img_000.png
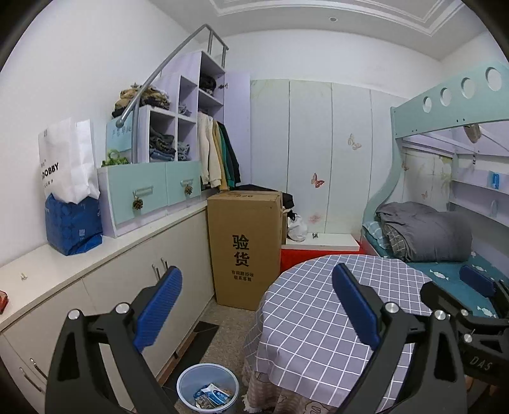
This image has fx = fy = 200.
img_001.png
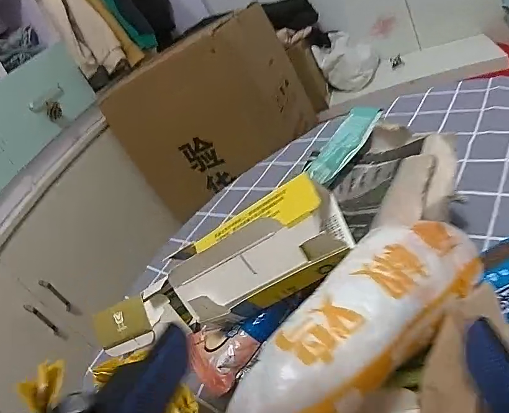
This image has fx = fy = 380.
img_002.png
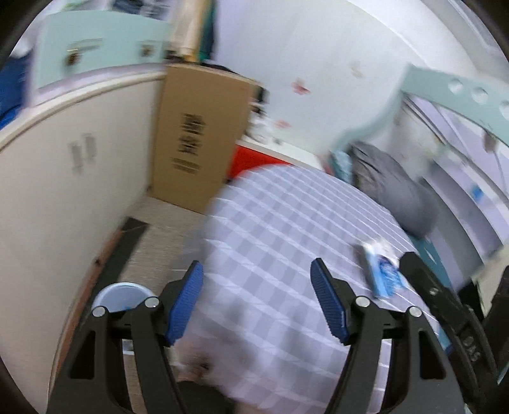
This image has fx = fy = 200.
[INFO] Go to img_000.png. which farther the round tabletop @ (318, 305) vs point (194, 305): point (194, 305)
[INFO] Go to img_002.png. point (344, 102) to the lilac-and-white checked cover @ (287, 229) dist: 151.4 cm
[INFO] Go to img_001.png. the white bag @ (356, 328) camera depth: 10.5 cm
